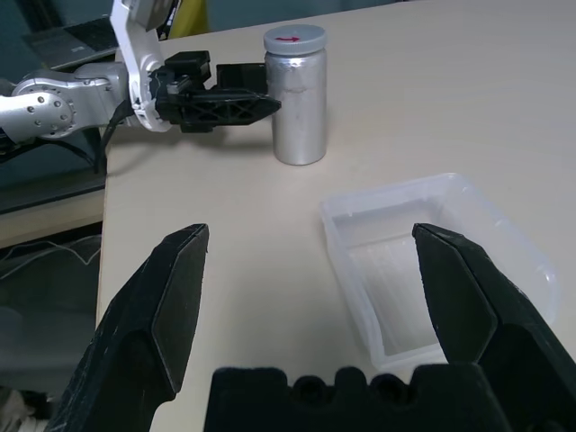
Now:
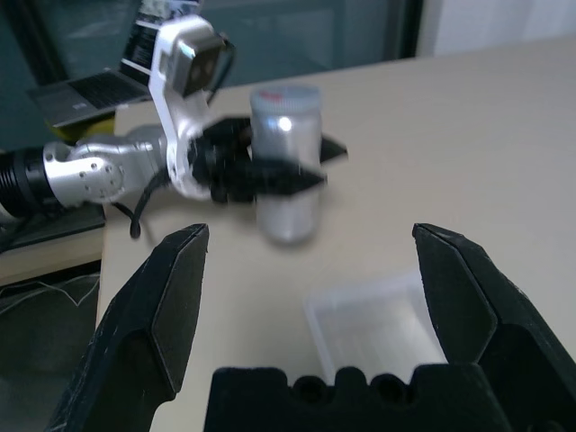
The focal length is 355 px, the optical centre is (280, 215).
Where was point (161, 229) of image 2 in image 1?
[168, 159]
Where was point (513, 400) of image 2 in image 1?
on the gripper
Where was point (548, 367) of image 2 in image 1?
on the gripper
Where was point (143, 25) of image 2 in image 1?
out of view
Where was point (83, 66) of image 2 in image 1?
[78, 16]
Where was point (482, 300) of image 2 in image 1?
on the gripper
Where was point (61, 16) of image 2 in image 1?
out of view
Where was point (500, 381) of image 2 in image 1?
on the gripper
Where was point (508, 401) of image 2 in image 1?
on the gripper
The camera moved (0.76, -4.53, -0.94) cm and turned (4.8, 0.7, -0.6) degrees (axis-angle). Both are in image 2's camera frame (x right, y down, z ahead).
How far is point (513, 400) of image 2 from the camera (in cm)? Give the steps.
Same point in image 1: it moves with the camera, so can't triangulate
Depth ≈ 7.3 cm
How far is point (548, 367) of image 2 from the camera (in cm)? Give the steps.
Same point in image 1: it moves with the camera, so can't triangulate
Depth ≈ 6.6 cm
